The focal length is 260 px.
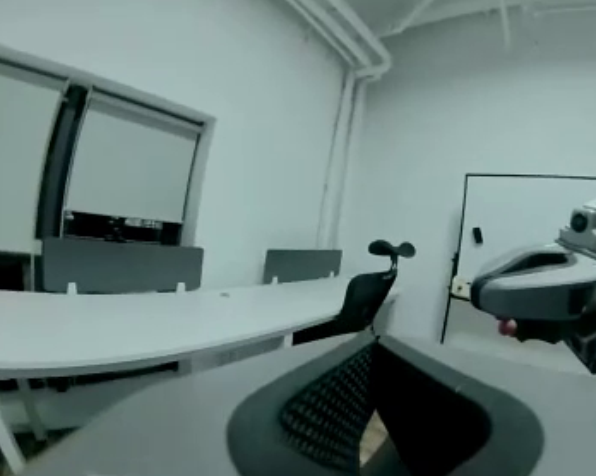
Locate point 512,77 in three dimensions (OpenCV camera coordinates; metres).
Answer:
(1.705, -1.333, 1.386)

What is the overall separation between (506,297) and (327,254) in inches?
82.80

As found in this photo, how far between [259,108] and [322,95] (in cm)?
71.2

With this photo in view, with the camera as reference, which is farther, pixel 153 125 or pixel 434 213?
pixel 434 213

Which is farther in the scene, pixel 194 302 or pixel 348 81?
pixel 348 81

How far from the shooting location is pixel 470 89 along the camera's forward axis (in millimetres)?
1654

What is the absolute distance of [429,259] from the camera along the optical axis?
190.8cm

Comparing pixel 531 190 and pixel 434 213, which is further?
pixel 434 213

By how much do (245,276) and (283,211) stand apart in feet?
1.842

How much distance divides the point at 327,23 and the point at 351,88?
2.351 ft

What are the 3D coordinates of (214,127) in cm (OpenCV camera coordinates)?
(-53.9, -66.6, 155.0)

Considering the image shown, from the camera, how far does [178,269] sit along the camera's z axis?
1.473m

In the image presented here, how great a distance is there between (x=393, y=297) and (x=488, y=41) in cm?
252.3

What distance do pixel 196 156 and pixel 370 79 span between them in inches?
73.47

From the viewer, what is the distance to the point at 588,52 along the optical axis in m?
0.887

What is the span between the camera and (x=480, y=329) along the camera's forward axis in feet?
4.988

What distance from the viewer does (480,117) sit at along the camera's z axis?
63.07 inches

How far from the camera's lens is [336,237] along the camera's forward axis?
7.874ft

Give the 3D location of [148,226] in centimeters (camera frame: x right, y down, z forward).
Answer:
(-98.9, -5.6, 168.4)

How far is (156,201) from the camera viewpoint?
157.4 centimetres

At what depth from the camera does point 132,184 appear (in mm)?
1461
